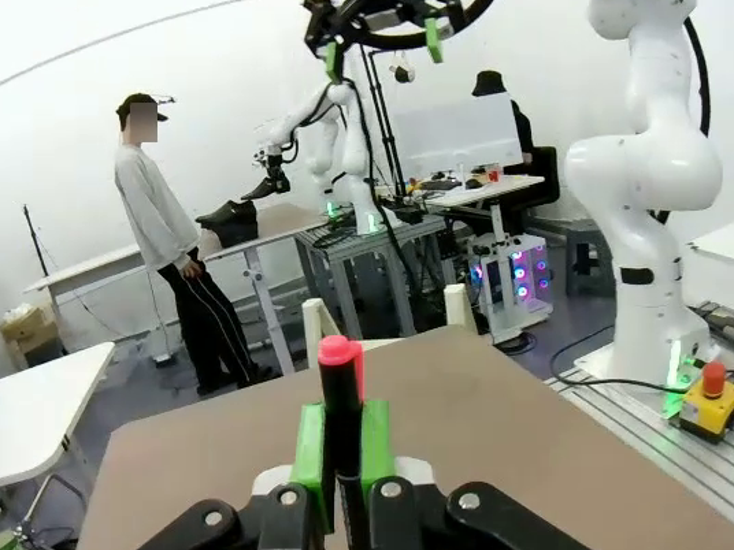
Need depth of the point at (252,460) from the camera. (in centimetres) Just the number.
56.5

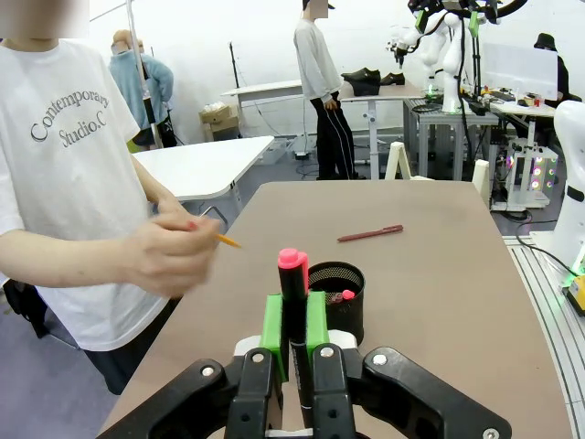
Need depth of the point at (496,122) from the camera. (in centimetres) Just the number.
199.8

